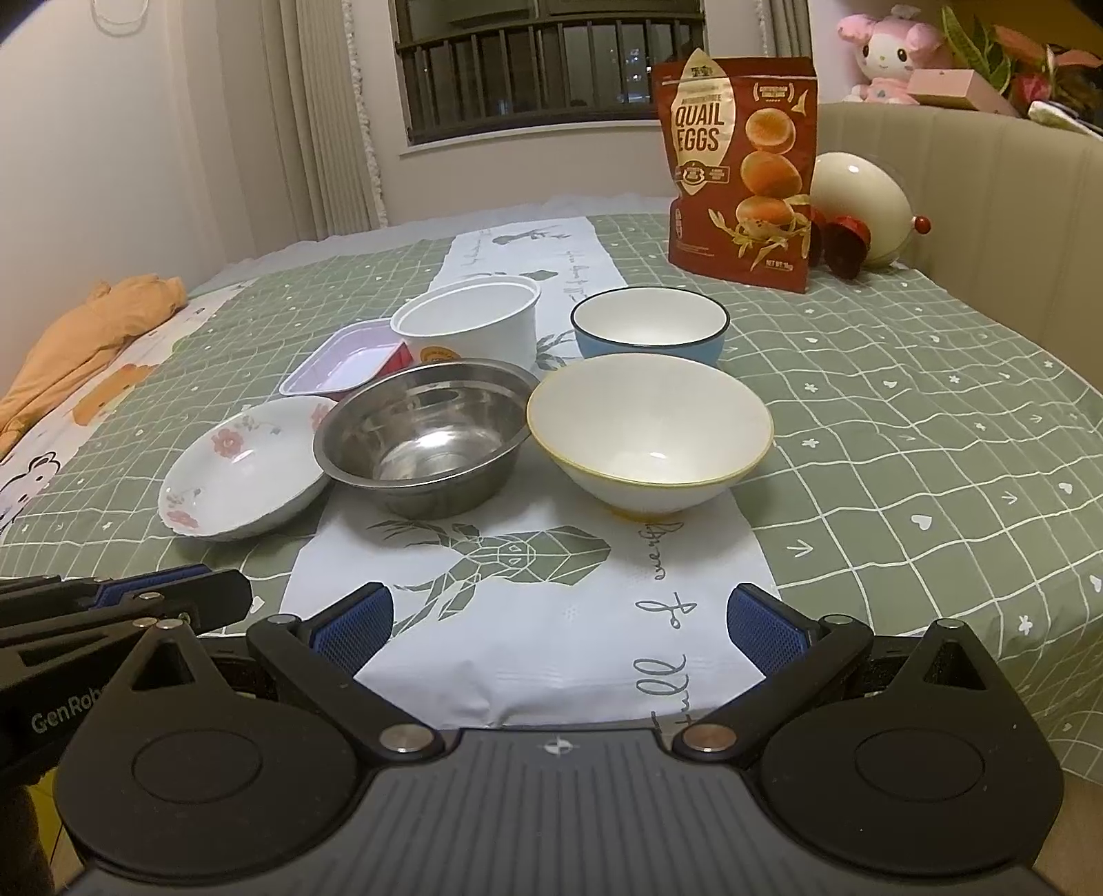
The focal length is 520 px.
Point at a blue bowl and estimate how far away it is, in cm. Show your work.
Location: (649, 324)
Endpoints: (570, 319), (728, 329)
Span in the image = √((728 − 570)² + (329 − 319)²) = 158 px
Real span ≈ 14.2 cm
Depth = focal length × real span / span in the image = 520 × 14.2 / 158 = 46.7 cm
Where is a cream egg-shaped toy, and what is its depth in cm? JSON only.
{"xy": [862, 207], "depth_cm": 63.2}
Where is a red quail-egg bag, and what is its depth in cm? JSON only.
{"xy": [742, 173], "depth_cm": 61.9}
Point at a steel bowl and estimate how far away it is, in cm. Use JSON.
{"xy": [428, 435], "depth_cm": 41.4}
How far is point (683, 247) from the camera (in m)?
0.739
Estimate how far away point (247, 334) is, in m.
0.741
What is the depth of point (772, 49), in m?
1.491
